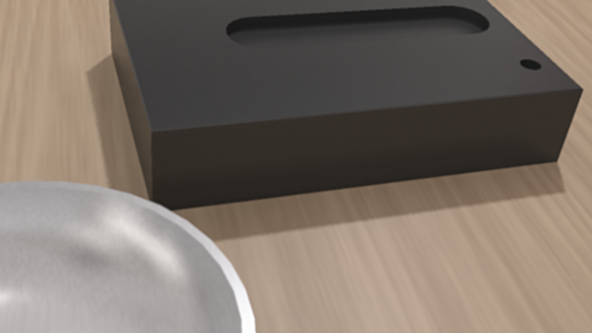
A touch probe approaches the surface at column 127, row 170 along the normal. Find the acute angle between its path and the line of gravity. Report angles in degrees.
0 degrees
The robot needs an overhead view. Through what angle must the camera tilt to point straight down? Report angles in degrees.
53 degrees
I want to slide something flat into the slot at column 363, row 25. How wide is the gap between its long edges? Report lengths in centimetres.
2.7 centimetres
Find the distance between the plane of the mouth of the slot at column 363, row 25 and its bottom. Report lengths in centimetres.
0.5 centimetres
